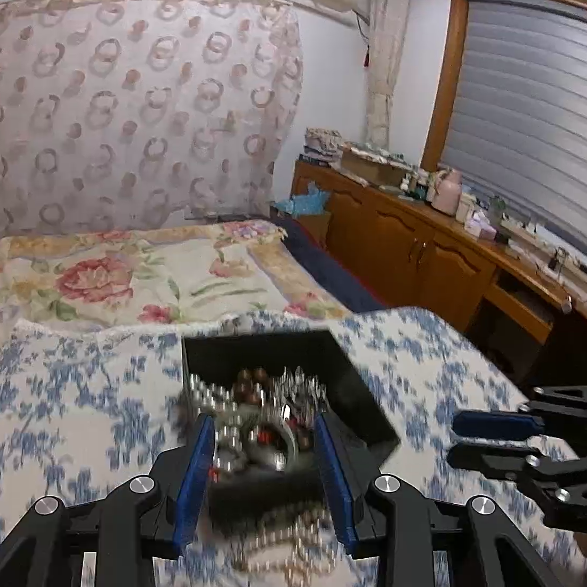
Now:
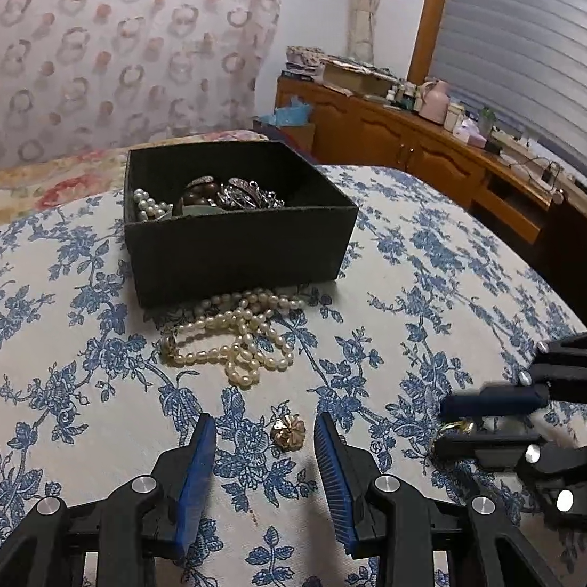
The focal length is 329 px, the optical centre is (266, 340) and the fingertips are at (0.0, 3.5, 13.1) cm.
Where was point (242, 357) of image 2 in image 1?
[298, 565]
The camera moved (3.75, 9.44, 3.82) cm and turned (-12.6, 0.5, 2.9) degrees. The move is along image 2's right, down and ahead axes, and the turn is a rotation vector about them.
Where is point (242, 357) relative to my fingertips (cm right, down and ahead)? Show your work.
Same point in image 1: (298, 565)
Lens distortion: too large to triangulate
Depth by eye ≈ 16.8 cm
Right of the camera = (x - centre x) × depth / focal length = (242 - 266) × 16.8 / 329 = -1.2 cm
Down from the camera = (y - centre y) × depth / focal length = (357 - 340) × 16.8 / 329 = 0.9 cm
Offset = (right, down, depth) - fingertips = (-1.2, 0.9, 16.8) - (0.0, 3.5, 13.1) = (-1.2, -2.6, 3.7) cm
Between the fingers? no
